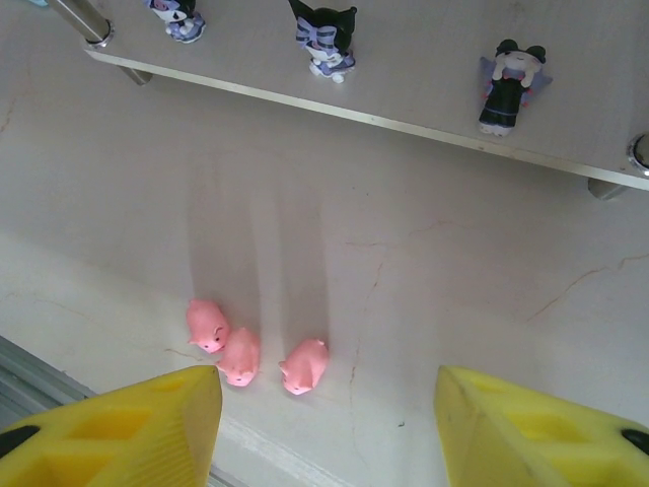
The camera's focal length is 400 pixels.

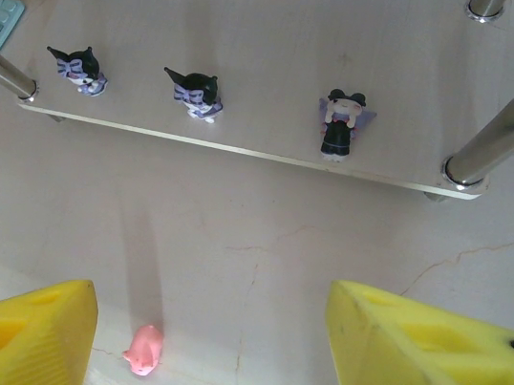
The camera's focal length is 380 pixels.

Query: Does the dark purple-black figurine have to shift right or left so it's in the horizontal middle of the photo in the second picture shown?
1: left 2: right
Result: 1: left
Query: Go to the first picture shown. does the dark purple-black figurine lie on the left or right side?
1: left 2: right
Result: 1: left
